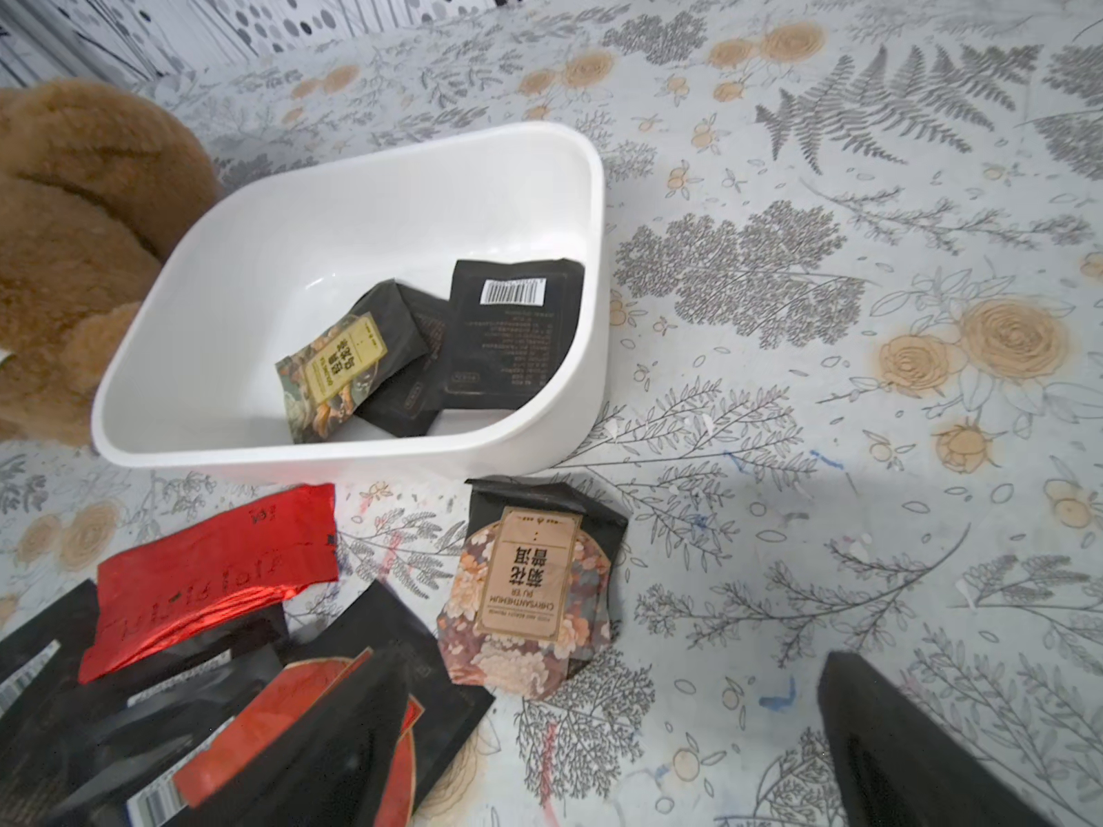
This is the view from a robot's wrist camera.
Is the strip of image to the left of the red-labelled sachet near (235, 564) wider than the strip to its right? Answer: No
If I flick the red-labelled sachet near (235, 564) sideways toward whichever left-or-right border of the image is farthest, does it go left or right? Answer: Right
